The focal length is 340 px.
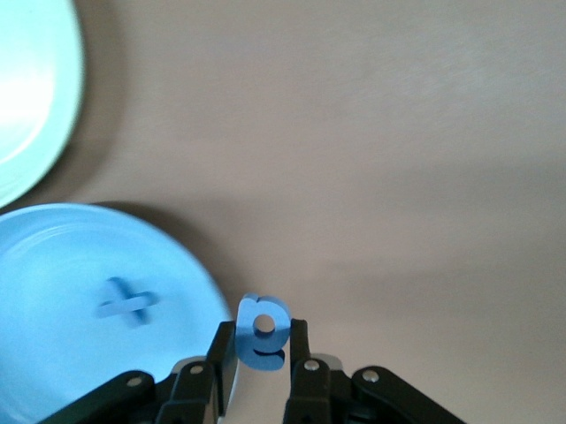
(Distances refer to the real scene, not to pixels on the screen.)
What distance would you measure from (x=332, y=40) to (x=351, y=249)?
0.136 m

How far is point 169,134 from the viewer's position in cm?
22.2

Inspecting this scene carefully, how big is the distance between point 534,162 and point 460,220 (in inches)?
2.41

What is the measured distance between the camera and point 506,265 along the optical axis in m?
0.239

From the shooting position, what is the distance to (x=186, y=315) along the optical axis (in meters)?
0.239

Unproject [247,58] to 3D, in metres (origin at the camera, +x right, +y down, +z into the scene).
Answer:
(-0.024, -0.097, 0.214)

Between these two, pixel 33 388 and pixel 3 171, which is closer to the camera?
pixel 3 171

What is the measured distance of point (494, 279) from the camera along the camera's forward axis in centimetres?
24.1

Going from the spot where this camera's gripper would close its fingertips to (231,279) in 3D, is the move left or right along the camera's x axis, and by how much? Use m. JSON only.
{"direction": "left", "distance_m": 0.027}

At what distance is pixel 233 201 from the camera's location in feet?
0.754

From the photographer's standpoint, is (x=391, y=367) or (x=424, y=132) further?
(x=391, y=367)

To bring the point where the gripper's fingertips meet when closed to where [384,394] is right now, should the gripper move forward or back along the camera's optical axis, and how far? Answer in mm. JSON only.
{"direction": "back", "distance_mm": 64}

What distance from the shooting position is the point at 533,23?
211mm

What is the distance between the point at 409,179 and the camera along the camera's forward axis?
0.228 metres

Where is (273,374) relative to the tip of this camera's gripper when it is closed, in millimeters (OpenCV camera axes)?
(3, 59, 87)

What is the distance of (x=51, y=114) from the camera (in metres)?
0.214

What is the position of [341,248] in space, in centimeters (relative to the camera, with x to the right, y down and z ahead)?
(3.9, 2.4, 23.6)

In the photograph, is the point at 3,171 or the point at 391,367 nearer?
the point at 3,171

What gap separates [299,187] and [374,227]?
5.8 centimetres

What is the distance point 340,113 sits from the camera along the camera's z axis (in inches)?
8.67

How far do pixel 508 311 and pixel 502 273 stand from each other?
0.030 m

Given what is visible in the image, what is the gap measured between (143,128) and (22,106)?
7.6 centimetres

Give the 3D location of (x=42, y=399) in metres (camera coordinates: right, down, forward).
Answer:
(-0.180, 0.139, 0.253)

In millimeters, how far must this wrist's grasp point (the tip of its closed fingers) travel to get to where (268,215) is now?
89

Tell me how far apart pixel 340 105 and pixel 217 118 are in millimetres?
79
